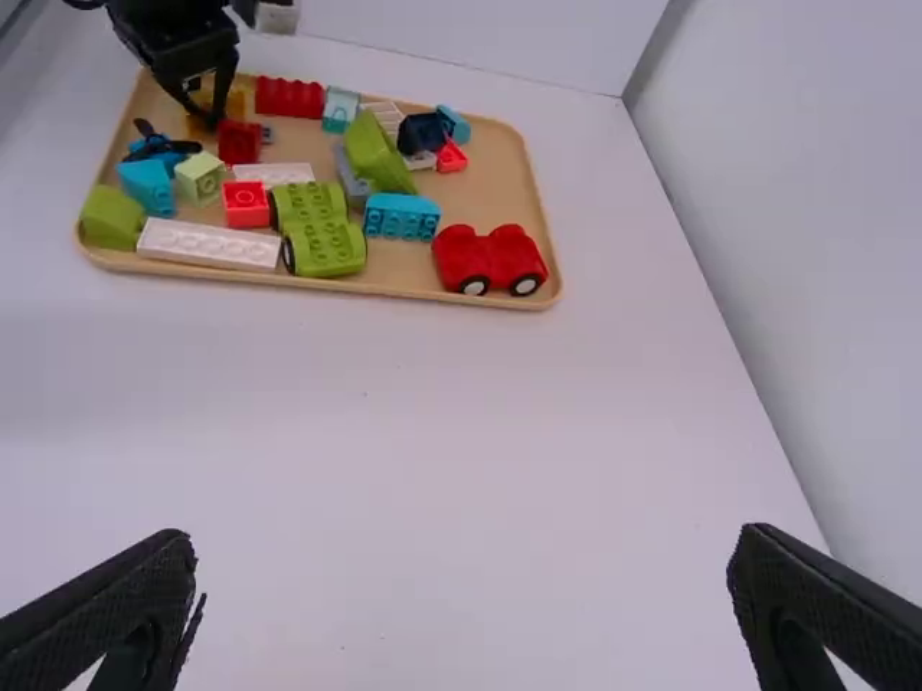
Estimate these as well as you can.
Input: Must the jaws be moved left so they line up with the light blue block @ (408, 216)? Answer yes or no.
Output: Yes
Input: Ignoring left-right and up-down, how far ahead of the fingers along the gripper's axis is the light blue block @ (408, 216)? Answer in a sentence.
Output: Only counting the approach direction, the light blue block @ (408, 216) is forward of the fingertip plane by 40.1 centimetres.
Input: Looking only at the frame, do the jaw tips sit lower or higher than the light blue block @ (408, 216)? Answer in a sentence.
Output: In the frame, the jaw tips appear lower than the light blue block @ (408, 216).
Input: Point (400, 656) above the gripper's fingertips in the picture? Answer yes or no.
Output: No.
